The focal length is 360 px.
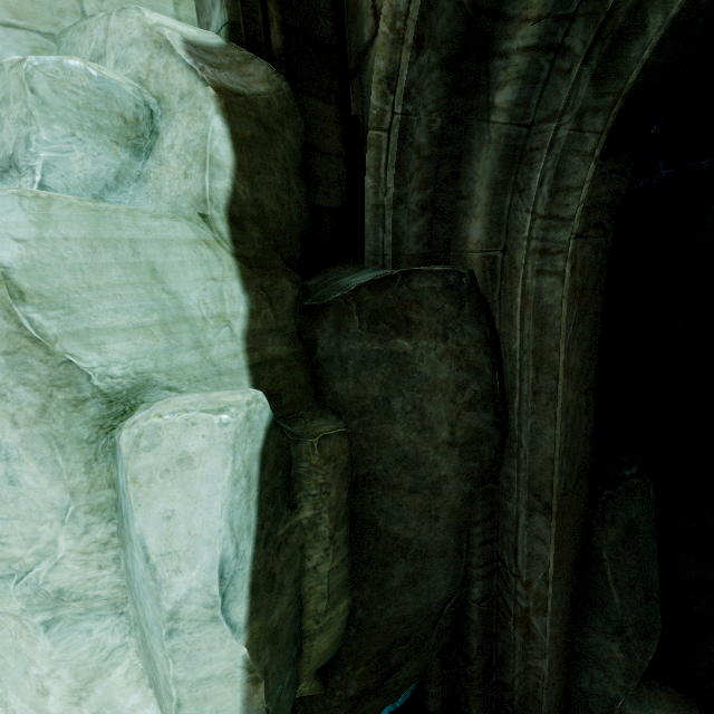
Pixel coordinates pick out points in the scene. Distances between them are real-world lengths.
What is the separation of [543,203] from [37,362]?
2.38m

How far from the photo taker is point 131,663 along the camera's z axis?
1973 millimetres

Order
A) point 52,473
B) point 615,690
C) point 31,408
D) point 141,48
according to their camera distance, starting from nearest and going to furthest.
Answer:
1. point 31,408
2. point 52,473
3. point 141,48
4. point 615,690

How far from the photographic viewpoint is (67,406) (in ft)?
4.57

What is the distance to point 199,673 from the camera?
1443 millimetres

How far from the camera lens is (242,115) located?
1.83 metres

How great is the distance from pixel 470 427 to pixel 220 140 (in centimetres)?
209

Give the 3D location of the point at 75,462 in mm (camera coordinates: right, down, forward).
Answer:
(-1161, 435, 1472)

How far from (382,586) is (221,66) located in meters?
3.32

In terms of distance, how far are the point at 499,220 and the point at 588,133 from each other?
1.73 ft

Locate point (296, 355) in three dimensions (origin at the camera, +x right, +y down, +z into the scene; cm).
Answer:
(-34, -1, 198)

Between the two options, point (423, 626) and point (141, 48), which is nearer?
point (141, 48)

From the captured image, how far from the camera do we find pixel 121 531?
62.4 inches

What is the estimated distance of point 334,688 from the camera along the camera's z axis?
8.47 ft

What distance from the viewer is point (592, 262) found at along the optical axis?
1.95 meters

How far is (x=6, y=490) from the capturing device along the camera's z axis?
1496 mm

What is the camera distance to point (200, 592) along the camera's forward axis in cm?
128

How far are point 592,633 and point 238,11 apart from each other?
15.0 feet

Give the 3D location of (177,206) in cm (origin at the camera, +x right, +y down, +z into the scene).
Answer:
(-85, -71, 170)

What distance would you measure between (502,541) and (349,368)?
1724mm

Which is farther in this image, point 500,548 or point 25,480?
point 500,548

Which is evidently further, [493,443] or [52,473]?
[493,443]

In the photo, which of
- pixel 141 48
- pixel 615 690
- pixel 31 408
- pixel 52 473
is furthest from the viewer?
pixel 615 690
